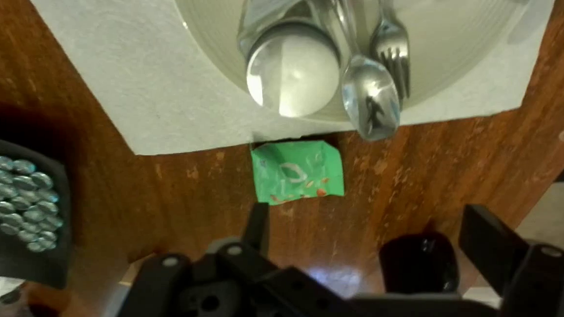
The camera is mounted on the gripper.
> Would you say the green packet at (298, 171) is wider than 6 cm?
yes
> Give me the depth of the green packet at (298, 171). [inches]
12.8 in
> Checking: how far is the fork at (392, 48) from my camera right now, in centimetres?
23.5 cm
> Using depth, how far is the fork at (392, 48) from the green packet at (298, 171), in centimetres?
13.5 cm
